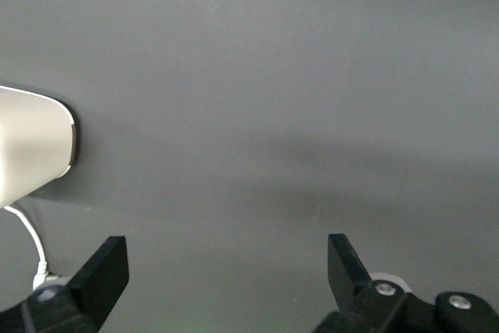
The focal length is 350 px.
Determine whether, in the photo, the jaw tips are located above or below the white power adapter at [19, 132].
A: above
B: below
B: below

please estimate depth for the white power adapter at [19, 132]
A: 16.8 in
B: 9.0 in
A: 16.8 in

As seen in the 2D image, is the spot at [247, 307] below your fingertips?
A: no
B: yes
B: yes

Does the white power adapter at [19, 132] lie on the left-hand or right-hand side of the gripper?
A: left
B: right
A: left

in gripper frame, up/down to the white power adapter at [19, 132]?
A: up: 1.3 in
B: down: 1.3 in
A: up: 1.3 in

